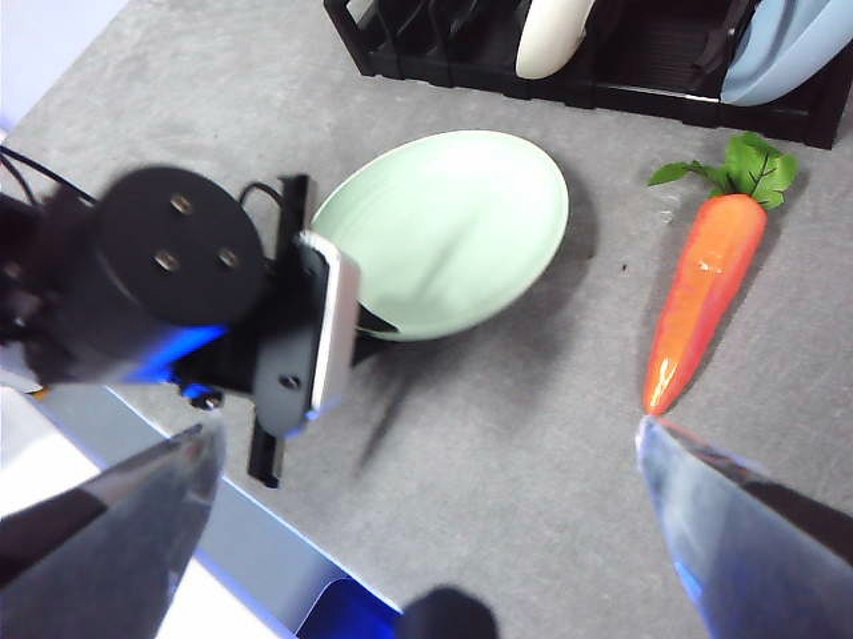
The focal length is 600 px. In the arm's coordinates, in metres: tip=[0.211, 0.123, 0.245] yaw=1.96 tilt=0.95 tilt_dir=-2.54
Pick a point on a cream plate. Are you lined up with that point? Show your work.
Cream plate: at (553, 35)
Spot straight below the gripper: (554, 583)
Error right in the picture ≈ 0.041 m
Error up in the picture ≈ 0.310 m
Picture right, in the arm's axes = (cos(yaw), sin(yaw)) = (cos(1.96), sin(1.96)) = (-0.379, 0.925)
Picture up, in the arm's axes = (-sin(yaw), cos(yaw)) = (-0.925, -0.379)
Move = error right * picture right + error up * picture up = 0.041 * (-0.379, 0.925) + 0.310 * (-0.925, -0.379) = (-0.302, -0.080) m
Target = tip + move = (0.211, 0.123) + (-0.302, -0.080) = (-0.091, 0.043) m
Distance to move = sqrt((-0.302)^2 + (-0.080)^2) = 0.312 m
Lined up (within 0.02 m)? 0.312 >= 0.02, so no
